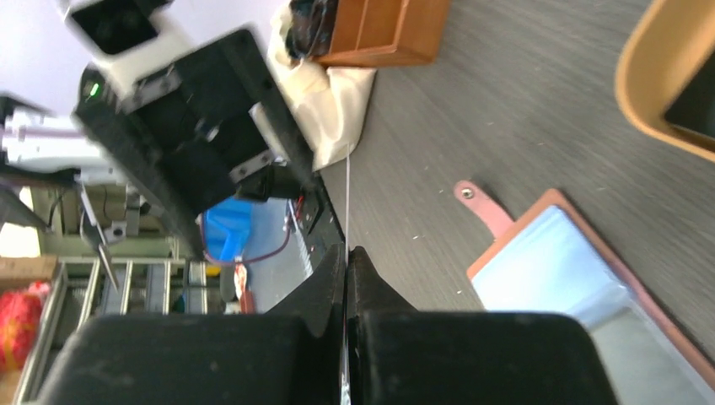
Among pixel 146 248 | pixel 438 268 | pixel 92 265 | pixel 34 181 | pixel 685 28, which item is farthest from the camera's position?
pixel 146 248

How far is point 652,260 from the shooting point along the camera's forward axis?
0.643 ft

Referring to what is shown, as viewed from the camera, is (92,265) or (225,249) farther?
(92,265)

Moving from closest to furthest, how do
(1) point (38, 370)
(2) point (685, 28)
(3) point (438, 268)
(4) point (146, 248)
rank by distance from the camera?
(2) point (685, 28) < (3) point (438, 268) < (1) point (38, 370) < (4) point (146, 248)

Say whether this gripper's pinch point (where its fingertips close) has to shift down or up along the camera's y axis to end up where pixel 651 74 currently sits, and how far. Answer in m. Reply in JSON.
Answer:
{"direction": "up", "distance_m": 0.085}

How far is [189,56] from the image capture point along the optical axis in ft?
0.80

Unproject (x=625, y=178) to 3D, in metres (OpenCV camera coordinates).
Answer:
(0.159, -0.017, 0.211)

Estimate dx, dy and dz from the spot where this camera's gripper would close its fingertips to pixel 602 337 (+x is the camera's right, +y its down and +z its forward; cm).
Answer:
(14.6, 5.6, 5.7)

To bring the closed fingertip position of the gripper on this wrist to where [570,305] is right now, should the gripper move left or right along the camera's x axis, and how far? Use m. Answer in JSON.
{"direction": "right", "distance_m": 0.138}

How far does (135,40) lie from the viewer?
243 mm

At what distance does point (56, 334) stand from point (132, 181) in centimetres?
440.0

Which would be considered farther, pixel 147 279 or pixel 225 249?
pixel 147 279

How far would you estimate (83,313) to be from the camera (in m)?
3.63

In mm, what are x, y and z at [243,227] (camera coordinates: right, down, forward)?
(-297, 55, 987)

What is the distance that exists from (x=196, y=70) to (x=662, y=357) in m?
0.32

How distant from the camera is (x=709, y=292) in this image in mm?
175

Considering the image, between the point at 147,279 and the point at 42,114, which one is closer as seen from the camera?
the point at 42,114

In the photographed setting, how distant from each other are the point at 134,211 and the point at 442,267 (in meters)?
0.92

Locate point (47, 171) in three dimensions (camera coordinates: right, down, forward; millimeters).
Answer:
(-380, -44, 449)

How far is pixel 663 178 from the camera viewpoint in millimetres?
195

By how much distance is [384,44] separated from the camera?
432 mm

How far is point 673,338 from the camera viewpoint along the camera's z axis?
0.18 m

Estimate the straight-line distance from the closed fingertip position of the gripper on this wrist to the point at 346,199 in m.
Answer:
0.34

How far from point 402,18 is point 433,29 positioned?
0.04 meters

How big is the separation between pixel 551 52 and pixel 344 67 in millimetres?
294

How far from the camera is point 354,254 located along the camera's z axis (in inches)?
4.95

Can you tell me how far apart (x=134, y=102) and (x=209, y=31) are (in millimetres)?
581
